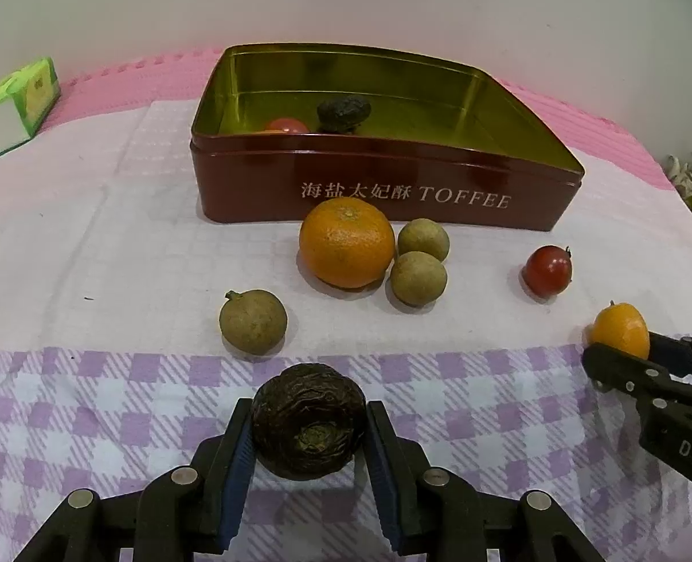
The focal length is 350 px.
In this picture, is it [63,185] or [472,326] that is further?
[63,185]

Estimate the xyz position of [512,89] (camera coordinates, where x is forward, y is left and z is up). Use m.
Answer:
(0.405, -0.237, 0.272)

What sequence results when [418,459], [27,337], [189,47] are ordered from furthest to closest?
1. [189,47]
2. [27,337]
3. [418,459]

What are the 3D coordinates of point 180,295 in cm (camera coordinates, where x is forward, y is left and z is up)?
(14.8, 7.5, -0.6)

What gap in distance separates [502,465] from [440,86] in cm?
31.8

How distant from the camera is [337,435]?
101 mm

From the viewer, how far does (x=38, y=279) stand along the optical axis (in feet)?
0.459

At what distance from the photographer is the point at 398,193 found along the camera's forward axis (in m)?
0.181

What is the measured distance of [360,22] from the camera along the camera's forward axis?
0.360 meters

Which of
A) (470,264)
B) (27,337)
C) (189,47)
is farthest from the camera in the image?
(189,47)

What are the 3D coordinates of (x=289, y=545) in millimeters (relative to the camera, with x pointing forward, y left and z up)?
(95, 17, -90)

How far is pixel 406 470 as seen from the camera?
0.257ft

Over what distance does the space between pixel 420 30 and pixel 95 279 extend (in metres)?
0.459

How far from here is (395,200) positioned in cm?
18.4

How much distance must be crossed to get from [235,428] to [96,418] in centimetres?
7.0

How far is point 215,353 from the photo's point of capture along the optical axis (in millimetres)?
134

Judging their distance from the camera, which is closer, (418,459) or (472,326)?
(418,459)

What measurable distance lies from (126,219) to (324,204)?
11.6cm

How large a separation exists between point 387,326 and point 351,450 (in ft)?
0.207

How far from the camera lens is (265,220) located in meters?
0.182

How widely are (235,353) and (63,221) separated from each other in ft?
0.494

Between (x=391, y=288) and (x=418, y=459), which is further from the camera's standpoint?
(x=391, y=288)

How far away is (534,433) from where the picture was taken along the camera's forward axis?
0.132 metres
